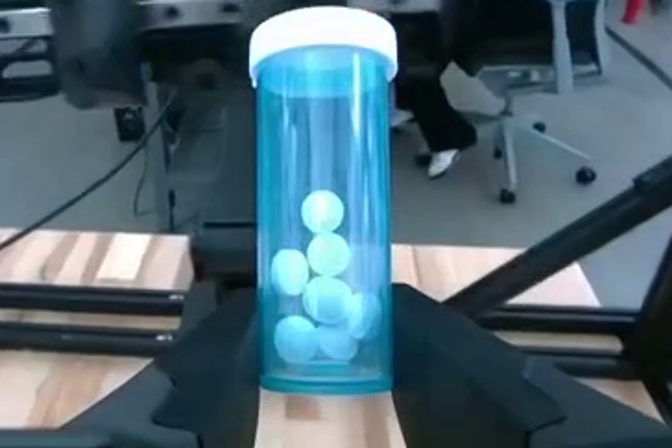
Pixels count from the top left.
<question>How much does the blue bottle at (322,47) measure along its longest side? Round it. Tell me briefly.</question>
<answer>My estimate is 6 cm.</answer>
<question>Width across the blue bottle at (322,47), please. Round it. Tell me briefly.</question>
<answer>My estimate is 2 cm.</answer>
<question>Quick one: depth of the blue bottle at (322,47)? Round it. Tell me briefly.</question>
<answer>10 cm.</answer>
